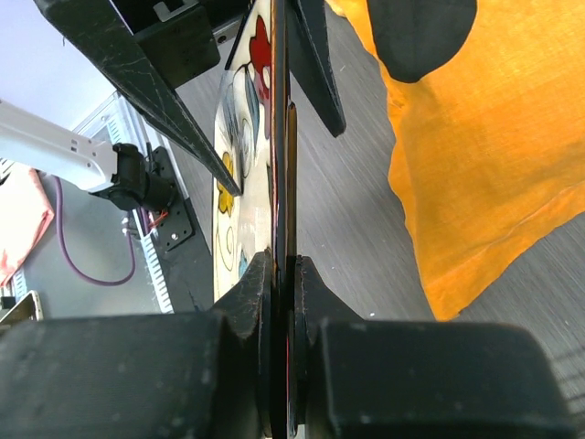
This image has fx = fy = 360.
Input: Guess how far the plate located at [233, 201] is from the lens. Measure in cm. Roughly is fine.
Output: Around 23 centimeters.
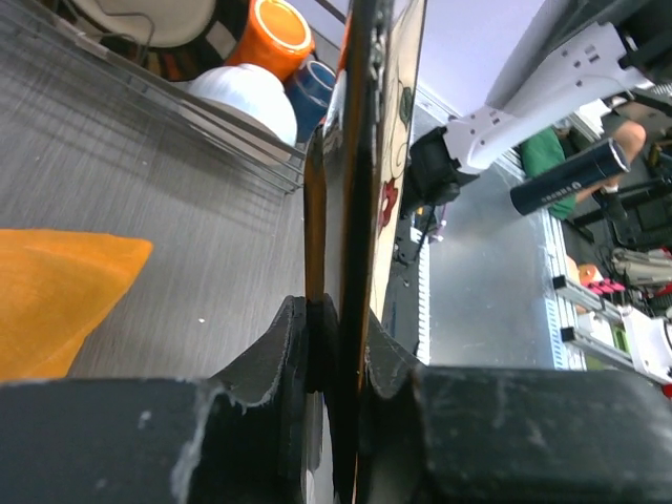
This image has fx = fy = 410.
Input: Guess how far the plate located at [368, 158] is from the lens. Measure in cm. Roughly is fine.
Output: Around 8 centimeters.
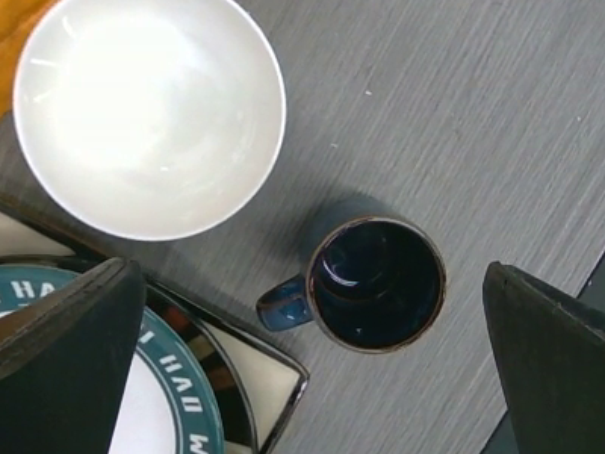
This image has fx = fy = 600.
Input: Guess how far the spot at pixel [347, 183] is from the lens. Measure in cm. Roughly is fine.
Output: Around 34 centimeters.
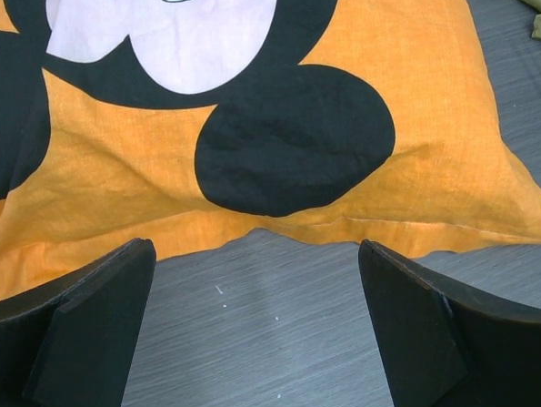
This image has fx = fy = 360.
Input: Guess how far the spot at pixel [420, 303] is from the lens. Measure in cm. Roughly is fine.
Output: Around 10 centimeters.
